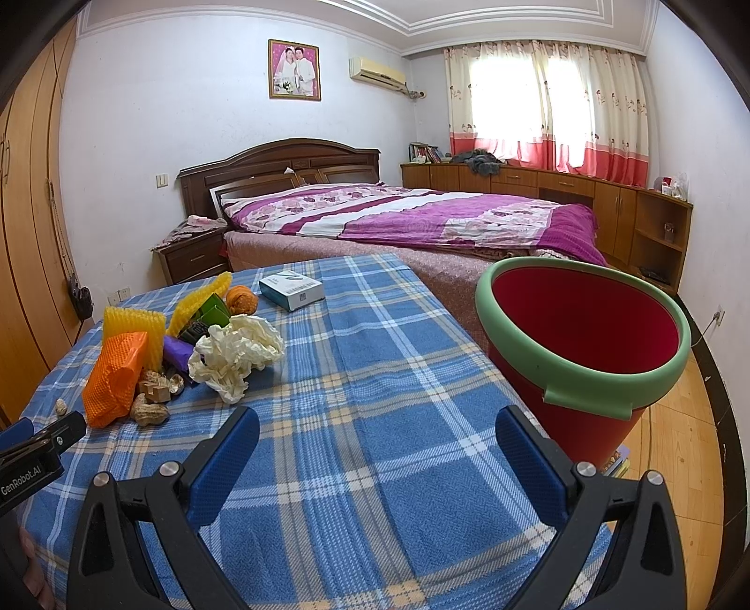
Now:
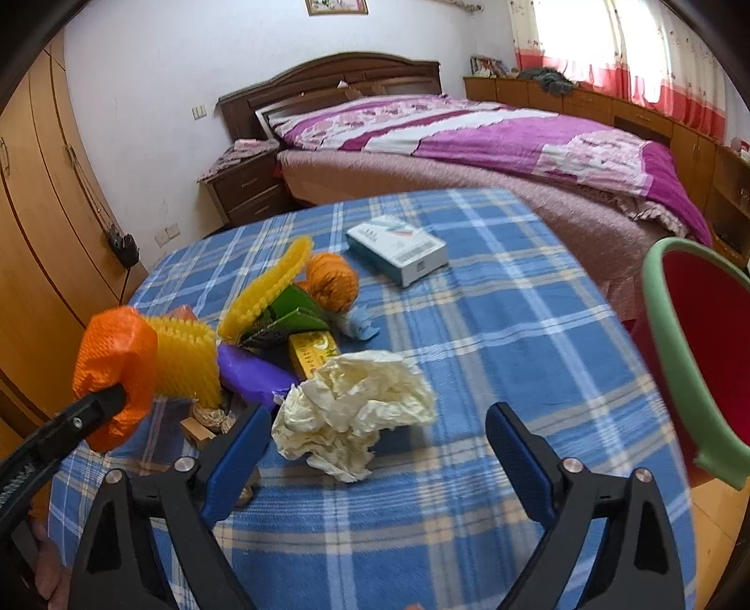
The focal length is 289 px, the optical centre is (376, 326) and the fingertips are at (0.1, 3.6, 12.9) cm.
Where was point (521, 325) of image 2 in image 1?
[364, 324]
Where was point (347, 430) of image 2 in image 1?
[231, 362]
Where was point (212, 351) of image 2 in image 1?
[161, 327]
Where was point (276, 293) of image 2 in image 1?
[205, 300]
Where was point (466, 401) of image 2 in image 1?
[313, 362]
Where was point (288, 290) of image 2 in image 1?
[211, 297]
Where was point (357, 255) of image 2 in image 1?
[265, 297]
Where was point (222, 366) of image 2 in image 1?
[165, 343]
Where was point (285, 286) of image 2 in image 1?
[210, 298]
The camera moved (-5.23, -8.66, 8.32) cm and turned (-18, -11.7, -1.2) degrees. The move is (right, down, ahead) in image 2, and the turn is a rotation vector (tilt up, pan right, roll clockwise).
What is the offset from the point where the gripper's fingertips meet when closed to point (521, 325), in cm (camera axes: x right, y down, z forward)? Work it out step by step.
Same point in image 1: (364, 324)
Lens distortion: small
Corrected for the turn = (364, 324) rotated by (18, 11.7, 1.2) degrees = (426, 229)
Shift in y = 229 - 325 = -96 px
Pixels from centre = 229 - 326 = -97 px
Depth = (focal length · move down - pixels from centre · move ahead) / shift = (289 · (-8.66) - (-97) · 8.32) / (-96) = (-2502.74 - (-807.04)) / (-96) = -1695.7 / (-96) = 17.7 cm
Right of the camera ≈ 9.8 cm
Down from the camera ≈ 0.0 cm
Offset = (right, down, depth) - fingertips = (9.8, 0.0, 17.7) - (0.1, 3.6, 12.9) = (9.7, -3.6, 4.8) cm
Is that point where the fingertips would close? no
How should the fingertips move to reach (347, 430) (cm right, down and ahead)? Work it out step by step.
Same point in image 1: (231, 362)
Lens distortion: small
Corrected for the turn = (231, 362) rotated by (18, 11.7, 1.2) degrees = (298, 268)
Shift in y = 268 - 430 = -162 px
Pixels from centre = 268 - 326 = -58 px
Depth = (focal length · move down - pixels from centre · move ahead) / shift = (289 · (-8.66) - (-58) · 8.32) / (-162) = (-2502.74 - (-482.56)) / (-162) = -2020.18 / (-162) = 12.5 cm
Right of the camera ≈ -1.3 cm
Down from the camera ≈ 4.7 cm
Offset = (right, down, depth) - fingertips = (-1.3, 4.7, 12.5) - (0.1, 3.6, 12.9) = (-1.4, 1.1, -0.4) cm
Is that point where the fingertips would close? yes
